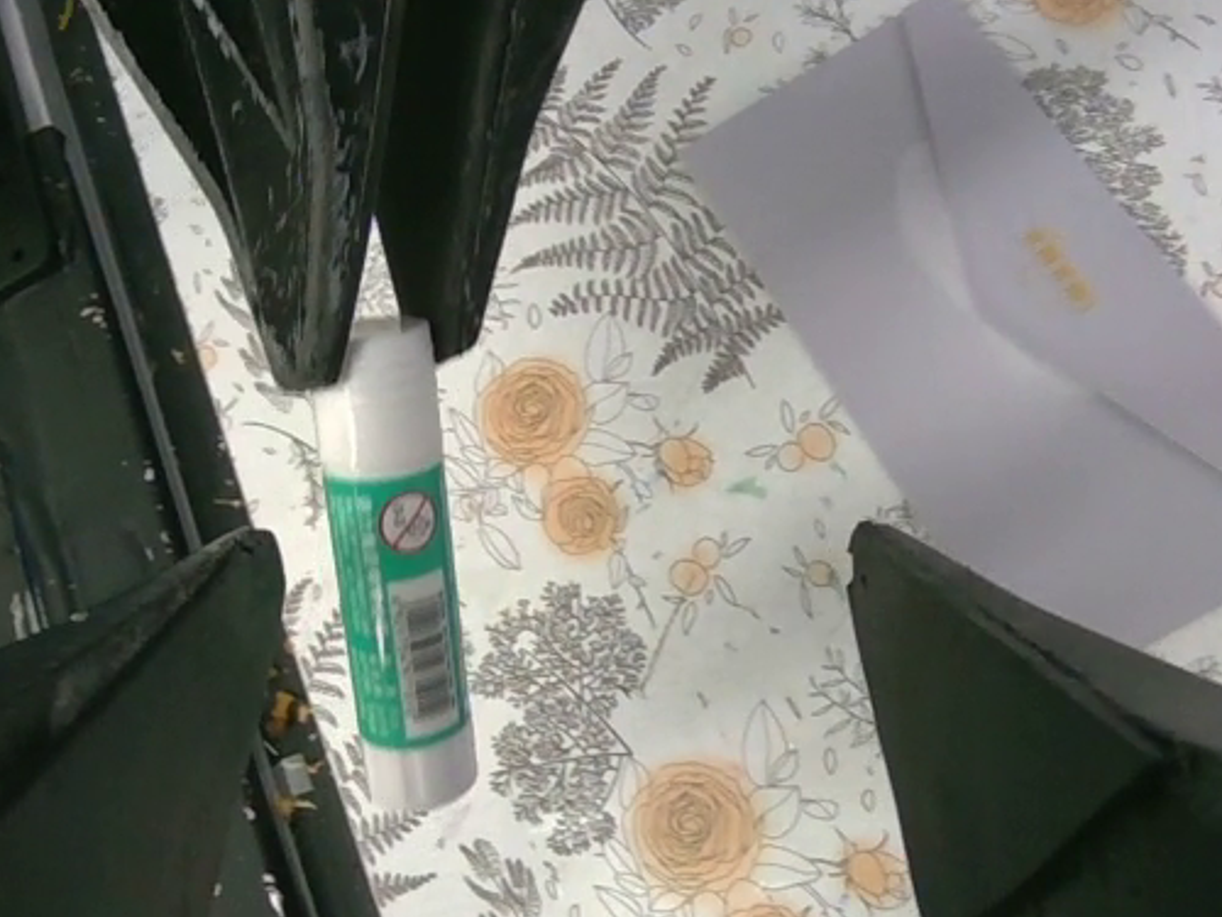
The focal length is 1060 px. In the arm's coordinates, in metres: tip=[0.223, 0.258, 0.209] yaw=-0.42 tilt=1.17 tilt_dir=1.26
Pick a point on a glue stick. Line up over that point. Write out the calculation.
Glue stick: at (380, 409)
Spot straight below the gripper: (726, 646)
Error right in the image ~ -0.027 m
Error up in the image ~ 0.022 m
Image right, in the arm's axes = (cos(yaw), sin(yaw)) = (cos(-0.42), sin(-0.42)) = (0.913, -0.408)
Image up, in the arm's axes = (-sin(yaw), cos(yaw)) = (0.408, 0.913)
Move = error right * image right + error up * image up = -0.027 * (0.913, -0.408) + 0.022 * (0.408, 0.913) = (-0.016, 0.031) m
New position = tip + move = (0.223, 0.258) + (-0.016, 0.031) = (0.207, 0.289) m
Length of the move = sqrt((-0.016)**2 + 0.031**2) = 0.035 m
Already lined up (within 0.02 m)? 0.035 >= 0.02, so no
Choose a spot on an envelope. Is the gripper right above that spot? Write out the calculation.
Envelope: at (1108, 463)
Spot straight below the gripper: (726, 646)
Error right in the image ~ 0.119 m
Error up in the image ~ 0.052 m
Image right, in the arm's axes = (cos(yaw), sin(yaw)) = (cos(-0.42), sin(-0.42)) = (0.913, -0.408)
Image up, in the arm's axes = (-sin(yaw), cos(yaw)) = (0.408, 0.913)
Move = error right * image right + error up * image up = 0.119 * (0.913, -0.408) + 0.052 * (0.408, 0.913) = (0.130, -0.001) m
New position = tip + move = (0.223, 0.258) + (0.130, -0.001) = (0.353, 0.257) m
Length of the move = sqrt(0.130**2 + (-0.001)**2) = 0.130 m
Lined up (within 0.02 m)? 0.130 >= 0.02, so no
